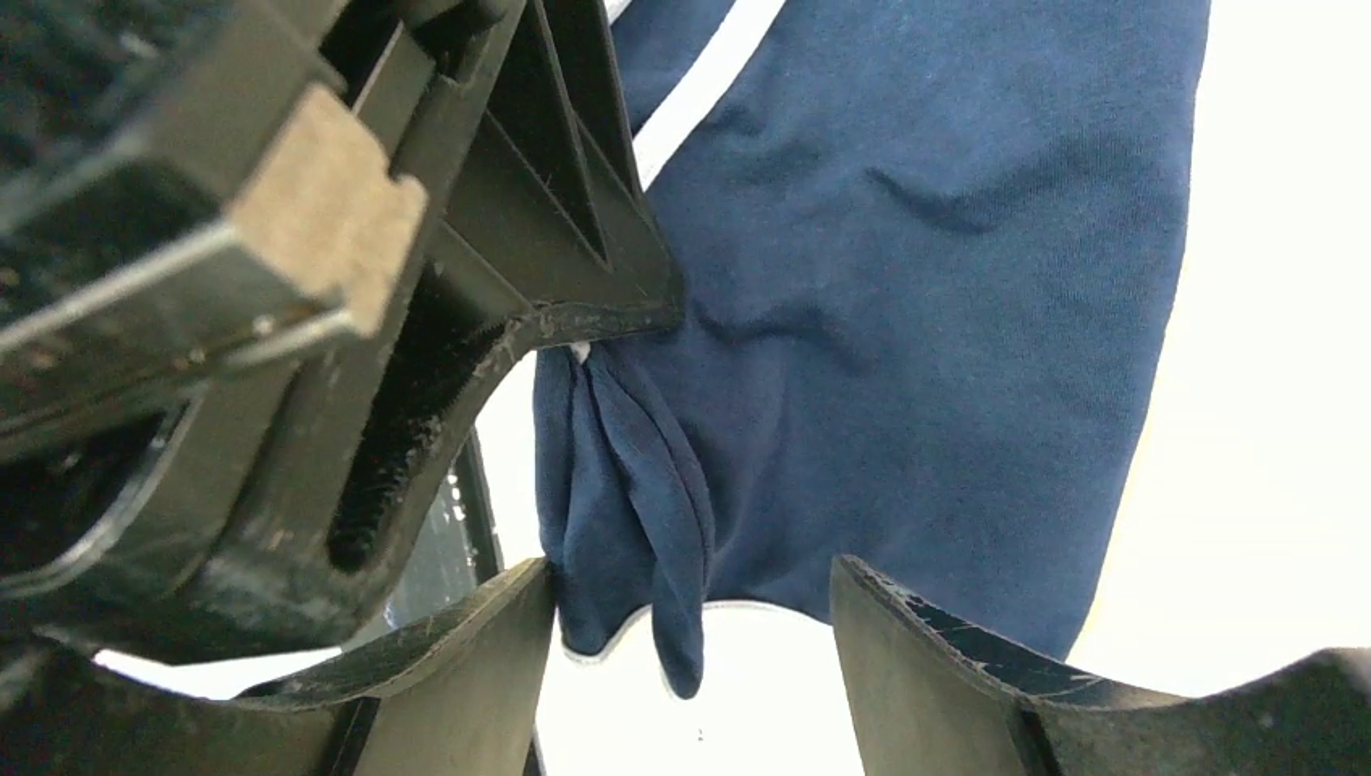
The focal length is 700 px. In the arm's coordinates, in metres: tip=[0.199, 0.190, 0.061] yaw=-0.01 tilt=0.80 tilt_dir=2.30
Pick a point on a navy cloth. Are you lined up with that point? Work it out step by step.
Navy cloth: pixel (920, 194)
Spot straight below the gripper: (687, 569)
Gap right in the image ≈ 0.031 m
Gap up in the image ≈ 0.077 m
Image right, in the arm's axes = (cos(yaw), sin(yaw)) = (cos(-0.01), sin(-0.01)) = (1.000, -0.010)
Image up, in the arm's axes = (-sin(yaw), cos(yaw)) = (0.010, 1.000)
Move = gap right · image right + gap up · image up = 0.031 · (1.000, -0.010) + 0.077 · (0.010, 1.000) = (0.032, 0.077) m
Target = tip + move = (0.199, 0.190) + (0.032, 0.077) = (0.231, 0.267) m
Distance to move = √(0.032² + 0.077²) = 0.083 m
Lined up (within 0.02 m)? 0.083 ≥ 0.02, so no
